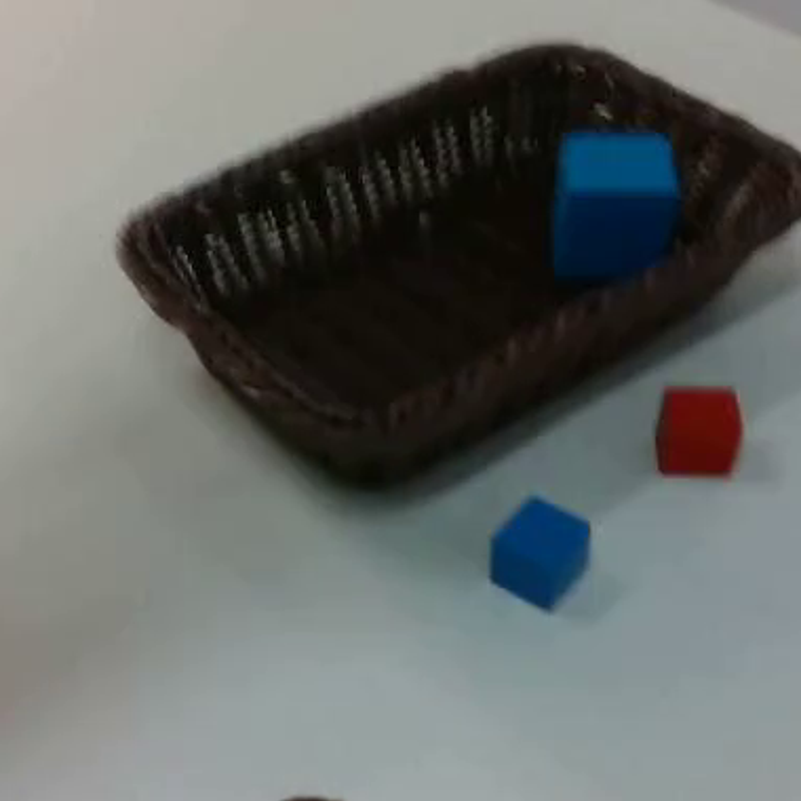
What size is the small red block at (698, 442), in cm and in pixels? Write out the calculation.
Actual span ≈ 3.7 cm
Edge pixels: (698, 388), (698, 475)
Apparent span = 475 - 388 = 87 px
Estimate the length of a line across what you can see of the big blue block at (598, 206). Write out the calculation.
Actual span ≈ 5.6 cm
Edge pixels: (555, 206), (679, 206)
Apparent span = 679 - 555 = 124 px
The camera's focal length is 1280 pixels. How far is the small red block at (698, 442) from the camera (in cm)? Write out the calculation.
Depth = focal length × actual span / apparent span = 1280 × 3.7 / 87 = 54.4 cm
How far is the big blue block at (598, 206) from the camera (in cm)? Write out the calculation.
Depth = focal length × actual span / apparent span = 1280 × 5.6 / 124 = 57.8 cm
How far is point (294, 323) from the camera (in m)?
0.618
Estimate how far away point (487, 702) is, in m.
0.474
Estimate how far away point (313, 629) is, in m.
0.501
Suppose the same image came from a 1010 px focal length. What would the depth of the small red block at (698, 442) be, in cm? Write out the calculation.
Depth = focal length × actual span / apparent span = 1010 × 3.7 / 87 = 43.0 cm
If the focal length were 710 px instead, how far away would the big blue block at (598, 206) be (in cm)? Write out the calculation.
Depth = focal length × actual span / apparent span = 710 × 5.6 / 124 = 32.1 cm
